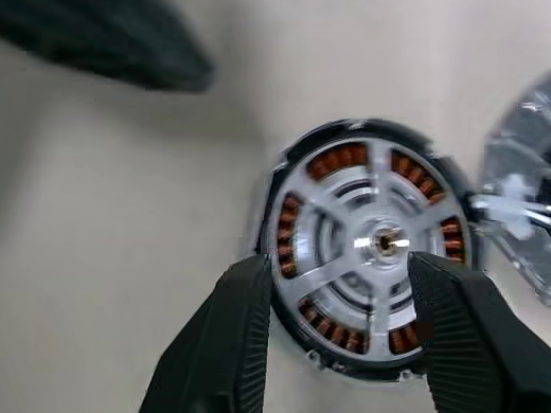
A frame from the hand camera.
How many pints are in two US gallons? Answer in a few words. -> 16 pints
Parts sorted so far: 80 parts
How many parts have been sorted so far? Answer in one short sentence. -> So far, 80 parts have been sorted.
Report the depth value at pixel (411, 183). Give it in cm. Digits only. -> 14.9
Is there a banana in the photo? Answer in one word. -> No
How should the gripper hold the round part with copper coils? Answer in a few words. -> Gently by its outer rim
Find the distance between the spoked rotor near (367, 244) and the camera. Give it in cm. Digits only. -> 13.8
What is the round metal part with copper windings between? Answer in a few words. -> The two black gripper fingers
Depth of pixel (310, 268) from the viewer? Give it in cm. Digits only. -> 13.4
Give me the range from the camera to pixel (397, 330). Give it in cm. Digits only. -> 13.4
